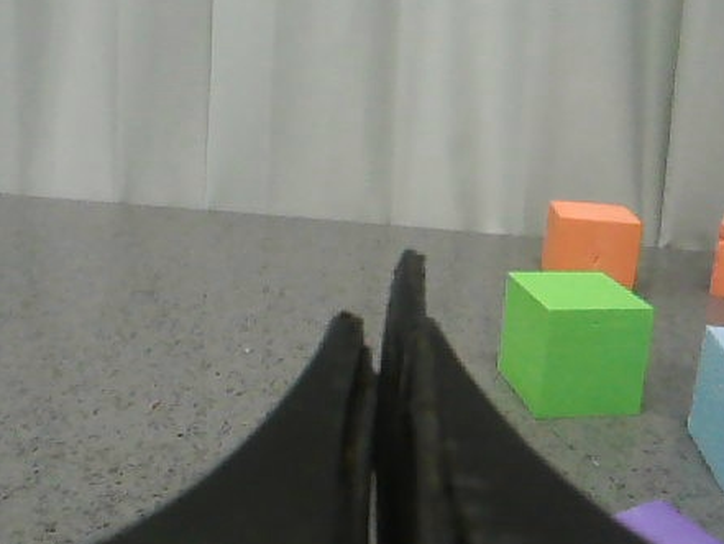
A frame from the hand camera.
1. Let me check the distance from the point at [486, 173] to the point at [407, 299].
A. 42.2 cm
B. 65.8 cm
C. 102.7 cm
B.
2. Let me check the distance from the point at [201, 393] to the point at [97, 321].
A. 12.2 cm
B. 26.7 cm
A.
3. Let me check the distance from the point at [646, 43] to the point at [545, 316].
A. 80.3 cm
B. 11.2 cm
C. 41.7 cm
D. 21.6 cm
C.
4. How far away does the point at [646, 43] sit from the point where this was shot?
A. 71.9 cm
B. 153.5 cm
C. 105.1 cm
A.
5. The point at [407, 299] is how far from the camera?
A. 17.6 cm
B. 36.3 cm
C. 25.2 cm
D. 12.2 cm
D.
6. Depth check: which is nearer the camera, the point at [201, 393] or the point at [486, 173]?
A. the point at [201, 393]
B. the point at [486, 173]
A.
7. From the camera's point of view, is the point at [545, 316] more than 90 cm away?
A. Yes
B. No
B.
